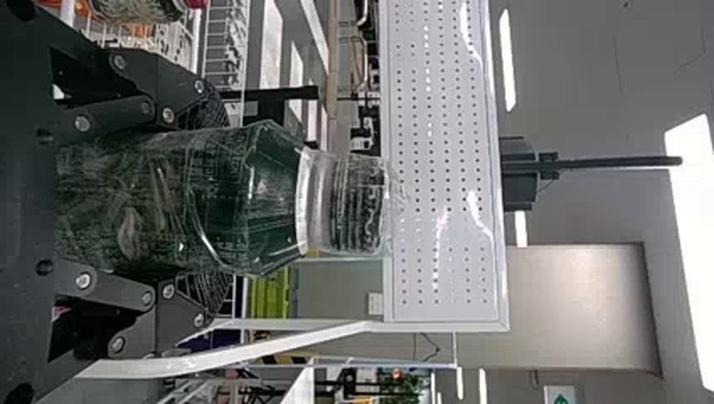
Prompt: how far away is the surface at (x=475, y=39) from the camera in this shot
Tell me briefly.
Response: From where the picture was taken, the surface at (x=475, y=39) is about 632mm away.

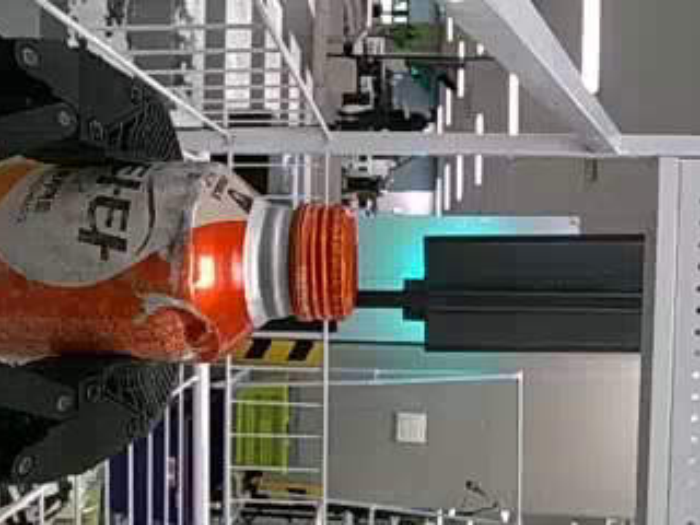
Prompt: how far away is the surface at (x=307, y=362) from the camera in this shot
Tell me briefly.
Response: From where the picture was taken, the surface at (x=307, y=362) is about 2047mm away.

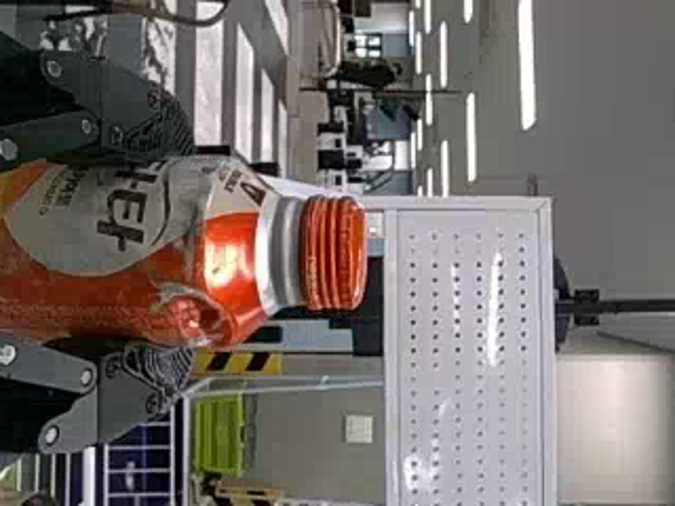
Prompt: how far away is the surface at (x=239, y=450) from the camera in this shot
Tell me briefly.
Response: From where the picture was taken, the surface at (x=239, y=450) is about 1876mm away.

